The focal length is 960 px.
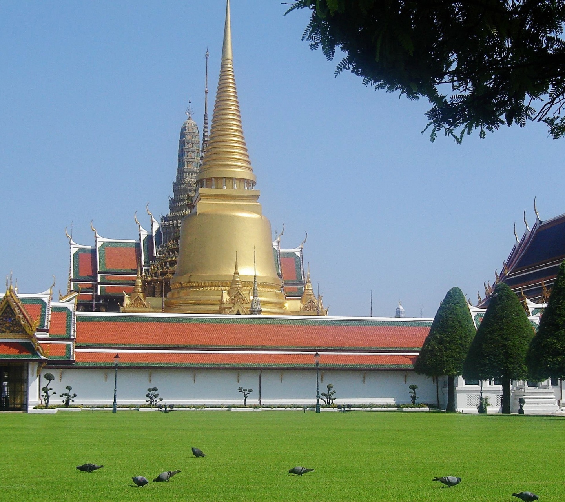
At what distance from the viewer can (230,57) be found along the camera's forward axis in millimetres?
52438

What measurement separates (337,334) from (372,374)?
2.43 m

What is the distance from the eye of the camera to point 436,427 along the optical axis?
2006 centimetres

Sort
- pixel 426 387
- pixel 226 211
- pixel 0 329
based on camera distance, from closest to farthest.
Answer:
pixel 0 329
pixel 426 387
pixel 226 211

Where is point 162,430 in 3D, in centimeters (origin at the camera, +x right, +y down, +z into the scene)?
(-234, 349, 1873)

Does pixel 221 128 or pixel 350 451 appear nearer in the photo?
pixel 350 451

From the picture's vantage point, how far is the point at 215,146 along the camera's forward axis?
167 ft

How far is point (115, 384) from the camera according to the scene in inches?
1273

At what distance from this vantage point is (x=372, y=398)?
36.3 metres

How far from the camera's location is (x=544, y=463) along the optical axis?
39.4ft

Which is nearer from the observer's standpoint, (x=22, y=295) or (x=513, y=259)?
(x=22, y=295)

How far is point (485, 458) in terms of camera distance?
1256 cm

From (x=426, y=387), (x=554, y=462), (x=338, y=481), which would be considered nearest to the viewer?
(x=338, y=481)

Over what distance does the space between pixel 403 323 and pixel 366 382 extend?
12.7 ft

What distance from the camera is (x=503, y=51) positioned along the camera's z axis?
6258 millimetres

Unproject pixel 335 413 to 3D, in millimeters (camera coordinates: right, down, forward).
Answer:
(1615, 4930, 29250)

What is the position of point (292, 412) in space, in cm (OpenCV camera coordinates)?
(32, 512, 3050)

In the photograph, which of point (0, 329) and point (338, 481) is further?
point (0, 329)

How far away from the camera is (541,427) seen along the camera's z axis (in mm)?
20250

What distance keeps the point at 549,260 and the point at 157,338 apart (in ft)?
65.5

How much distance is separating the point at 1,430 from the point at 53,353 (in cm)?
1545

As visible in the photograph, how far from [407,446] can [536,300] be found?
32.7 metres

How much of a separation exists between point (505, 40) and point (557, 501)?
4.55 meters
